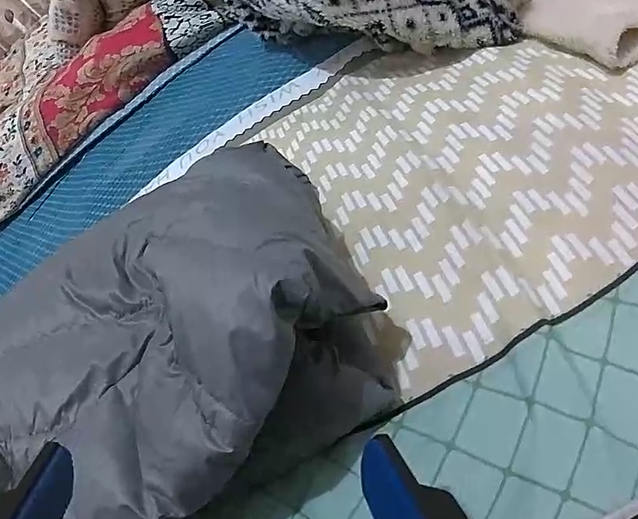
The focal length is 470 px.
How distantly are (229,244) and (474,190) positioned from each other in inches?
5.47

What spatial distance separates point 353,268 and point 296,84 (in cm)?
24.0

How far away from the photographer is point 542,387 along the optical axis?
0.16 meters

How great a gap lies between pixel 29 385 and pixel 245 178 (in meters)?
0.15

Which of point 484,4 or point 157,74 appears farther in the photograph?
point 157,74

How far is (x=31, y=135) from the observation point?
0.63m

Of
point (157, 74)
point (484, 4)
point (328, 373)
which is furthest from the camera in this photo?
point (157, 74)

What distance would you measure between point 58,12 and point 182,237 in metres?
0.70

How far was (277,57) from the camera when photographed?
1.576 feet

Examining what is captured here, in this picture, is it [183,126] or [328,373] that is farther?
[183,126]

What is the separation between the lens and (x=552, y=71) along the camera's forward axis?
25.3 cm

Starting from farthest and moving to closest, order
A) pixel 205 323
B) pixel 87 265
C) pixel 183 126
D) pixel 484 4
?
pixel 183 126 > pixel 484 4 > pixel 87 265 > pixel 205 323

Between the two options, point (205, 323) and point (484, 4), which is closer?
point (205, 323)

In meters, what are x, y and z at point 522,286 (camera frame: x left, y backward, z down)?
(-0.089, -0.191, 0.009)

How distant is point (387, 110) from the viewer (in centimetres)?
31.6

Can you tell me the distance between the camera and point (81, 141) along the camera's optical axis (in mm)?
643

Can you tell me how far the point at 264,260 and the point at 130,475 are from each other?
98 mm

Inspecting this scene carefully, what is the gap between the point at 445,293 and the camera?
21.1 cm

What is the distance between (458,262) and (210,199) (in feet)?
0.39

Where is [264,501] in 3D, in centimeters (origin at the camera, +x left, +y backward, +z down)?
(2.1, -18.9, 10.8)

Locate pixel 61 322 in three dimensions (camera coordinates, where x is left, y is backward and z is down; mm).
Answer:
(132, -214, 30)

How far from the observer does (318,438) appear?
17.8 centimetres

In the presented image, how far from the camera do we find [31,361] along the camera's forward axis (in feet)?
0.66
